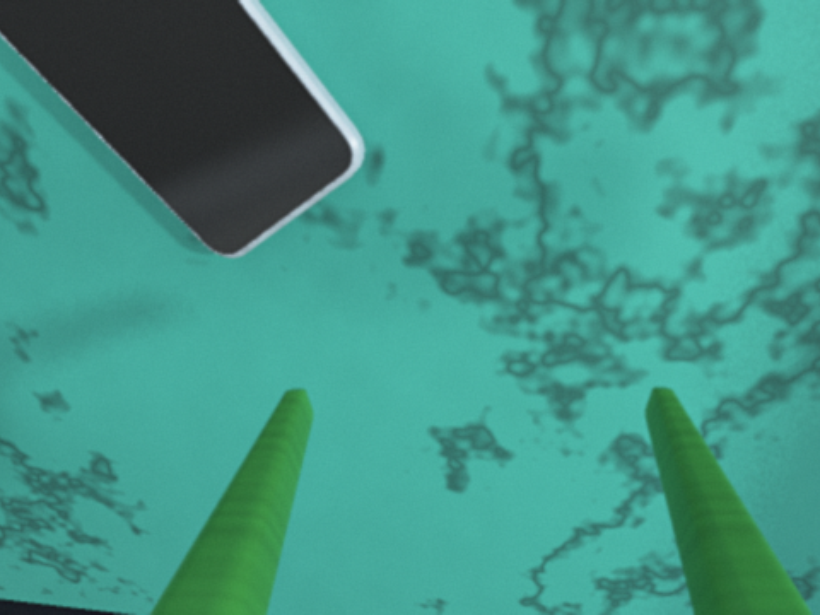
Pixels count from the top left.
the phone vs pixel (103,380) closer to fingers: The phone
fingertips to pixel (281,41) along approach axis: 3.9 inches
L/R of pixel (281,41) w.r.t. gripper: Left
